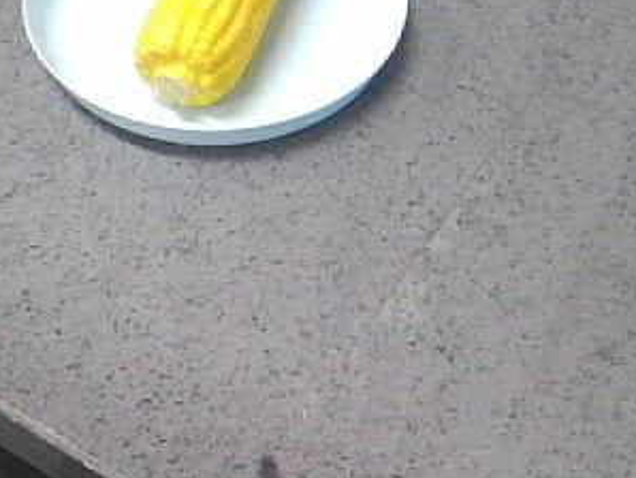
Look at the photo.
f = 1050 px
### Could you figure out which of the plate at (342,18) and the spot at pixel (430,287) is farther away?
The plate at (342,18).

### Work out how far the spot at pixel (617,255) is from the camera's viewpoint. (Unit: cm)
About 44.8 cm.

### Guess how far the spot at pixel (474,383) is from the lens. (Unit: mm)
About 405 mm.

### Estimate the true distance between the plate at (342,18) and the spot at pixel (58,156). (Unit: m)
About 0.158 m.

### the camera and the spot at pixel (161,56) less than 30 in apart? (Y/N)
Y.

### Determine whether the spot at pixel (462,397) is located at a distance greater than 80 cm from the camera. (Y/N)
N.

